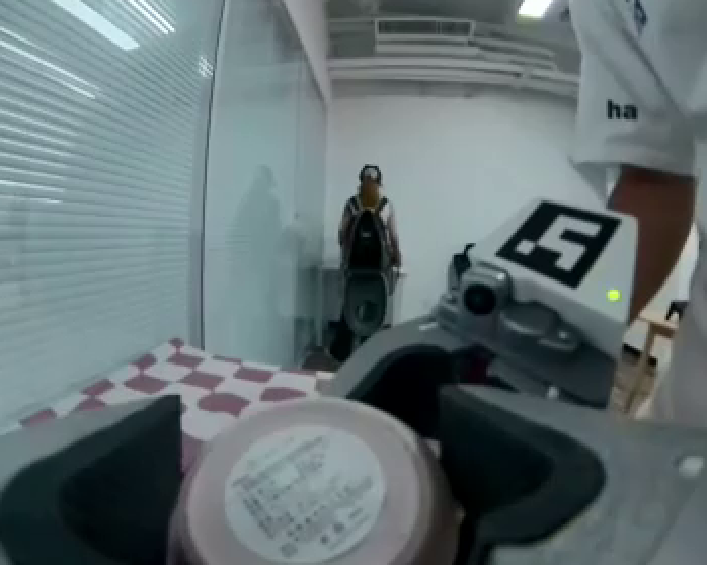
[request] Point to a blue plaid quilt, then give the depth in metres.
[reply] I can't answer that: there isn't a blue plaid quilt in the photo.
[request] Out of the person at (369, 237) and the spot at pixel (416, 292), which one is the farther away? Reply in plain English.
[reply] Comparing the spot at pixel (416, 292) and the person at (369, 237), the more distant object is the spot at pixel (416, 292).
